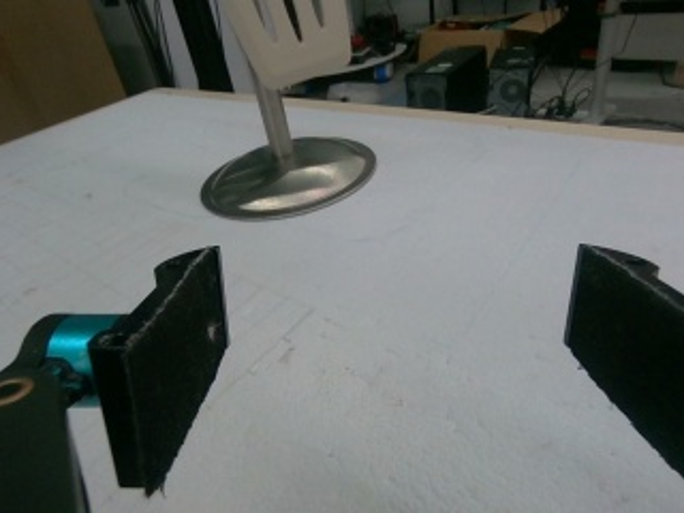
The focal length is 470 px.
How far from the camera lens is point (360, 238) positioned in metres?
0.292

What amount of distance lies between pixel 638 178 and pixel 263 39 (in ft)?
0.875

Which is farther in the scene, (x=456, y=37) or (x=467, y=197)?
(x=456, y=37)

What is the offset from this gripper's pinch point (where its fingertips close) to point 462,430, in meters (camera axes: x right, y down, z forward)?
(0.035, 0.059, 0.061)

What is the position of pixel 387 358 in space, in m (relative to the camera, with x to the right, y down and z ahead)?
(0.021, 0.045, 0.208)

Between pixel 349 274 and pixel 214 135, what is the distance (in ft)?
1.037

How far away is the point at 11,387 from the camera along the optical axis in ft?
0.200

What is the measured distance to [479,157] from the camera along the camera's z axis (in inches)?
14.13

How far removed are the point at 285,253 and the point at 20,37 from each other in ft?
6.310

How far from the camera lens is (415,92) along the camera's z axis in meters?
1.682

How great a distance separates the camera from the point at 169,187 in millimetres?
411

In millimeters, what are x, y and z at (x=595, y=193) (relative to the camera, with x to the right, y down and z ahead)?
(160, -40, 291)

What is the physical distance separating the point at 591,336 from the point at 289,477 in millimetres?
122

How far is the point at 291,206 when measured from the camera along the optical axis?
1.097 ft

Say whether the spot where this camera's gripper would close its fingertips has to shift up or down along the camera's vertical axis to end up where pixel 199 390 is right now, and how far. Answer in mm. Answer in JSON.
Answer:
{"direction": "down", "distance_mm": 18}

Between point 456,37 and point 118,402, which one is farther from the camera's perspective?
point 456,37

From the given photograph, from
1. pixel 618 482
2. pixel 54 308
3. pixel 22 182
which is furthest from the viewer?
pixel 22 182

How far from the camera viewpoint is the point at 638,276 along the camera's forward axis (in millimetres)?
79

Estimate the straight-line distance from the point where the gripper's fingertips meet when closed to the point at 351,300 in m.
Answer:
0.133

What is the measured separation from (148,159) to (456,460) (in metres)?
0.433

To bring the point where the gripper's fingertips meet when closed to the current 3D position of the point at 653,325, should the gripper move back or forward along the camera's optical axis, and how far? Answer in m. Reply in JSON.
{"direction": "back", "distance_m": 0.038}

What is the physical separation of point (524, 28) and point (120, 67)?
193.3 centimetres

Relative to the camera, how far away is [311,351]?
0.219m

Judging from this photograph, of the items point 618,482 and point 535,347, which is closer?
point 618,482

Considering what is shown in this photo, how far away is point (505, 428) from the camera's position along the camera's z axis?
0.171 meters

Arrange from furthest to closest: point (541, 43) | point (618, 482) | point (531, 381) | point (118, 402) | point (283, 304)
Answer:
point (541, 43) → point (283, 304) → point (531, 381) → point (618, 482) → point (118, 402)

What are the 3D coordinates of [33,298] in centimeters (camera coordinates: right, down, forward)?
(-19.7, 2.7, 29.7)
